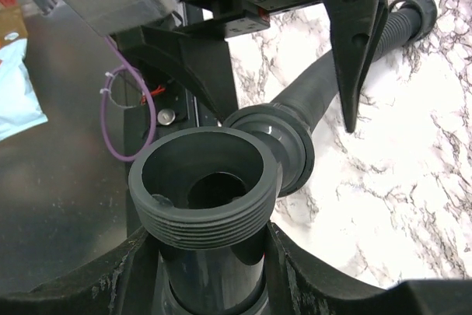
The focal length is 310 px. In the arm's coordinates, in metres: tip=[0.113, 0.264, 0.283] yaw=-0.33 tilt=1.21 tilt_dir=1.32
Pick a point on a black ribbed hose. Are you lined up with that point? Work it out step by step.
Black ribbed hose: at (403, 19)
Where the gripper would land if lowered straight down: (212, 228)
Offset right in the image ≈ 0.215 m
Offset up in the image ≈ 0.319 m
Image right, in the arm's axes = (cos(yaw), sin(yaw)) = (cos(-0.33), sin(-0.33)) = (0.946, -0.324)
Image up, in the arm's axes = (-sin(yaw), cos(yaw)) = (0.324, 0.946)
Move = offset right × image right + offset up × image up = 0.215 × (0.946, -0.324) + 0.319 × (0.324, 0.946) = (0.307, 0.232) m
New position = tip + move = (0.113, 0.264) + (0.307, 0.232) = (0.420, 0.496) m
Length of the move = √(0.307² + 0.232²) = 0.385 m
Lined up (within 0.02 m)? 0.385 ≥ 0.02, so no
